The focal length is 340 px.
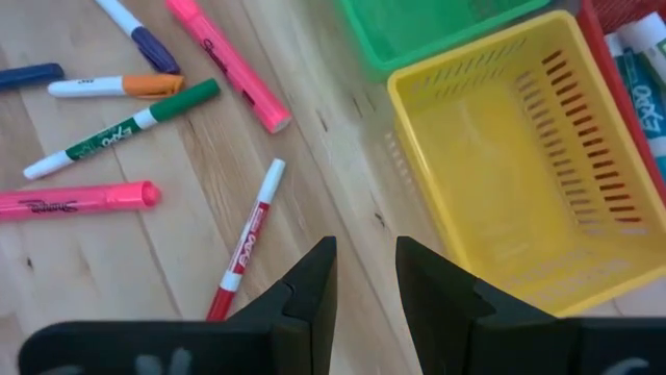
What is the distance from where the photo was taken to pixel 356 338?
0.22 meters

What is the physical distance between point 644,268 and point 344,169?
178 millimetres

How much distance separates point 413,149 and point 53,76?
0.795 feet

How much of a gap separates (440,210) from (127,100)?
0.714ft

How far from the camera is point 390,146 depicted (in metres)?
0.24

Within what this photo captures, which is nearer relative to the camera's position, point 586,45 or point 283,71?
point 586,45

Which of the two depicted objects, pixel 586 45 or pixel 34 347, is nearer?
pixel 34 347

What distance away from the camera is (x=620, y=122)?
0.595 ft

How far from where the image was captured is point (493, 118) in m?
0.24

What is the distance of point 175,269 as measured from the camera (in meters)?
0.22

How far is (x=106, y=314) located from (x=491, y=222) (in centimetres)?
26.4

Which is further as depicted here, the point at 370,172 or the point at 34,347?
the point at 370,172

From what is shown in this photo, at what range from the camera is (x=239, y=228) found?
227mm

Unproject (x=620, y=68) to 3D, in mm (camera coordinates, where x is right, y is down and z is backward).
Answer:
(194, -81, -226)

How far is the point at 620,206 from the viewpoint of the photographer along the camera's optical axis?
196 mm

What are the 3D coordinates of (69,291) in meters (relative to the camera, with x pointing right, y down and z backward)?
(-0.173, 0.067, -0.219)

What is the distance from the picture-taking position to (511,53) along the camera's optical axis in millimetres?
207

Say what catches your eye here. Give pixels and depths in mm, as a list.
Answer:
- yellow tray (520, 178): 234 mm
- red-capped white marker (247, 247): 218 mm
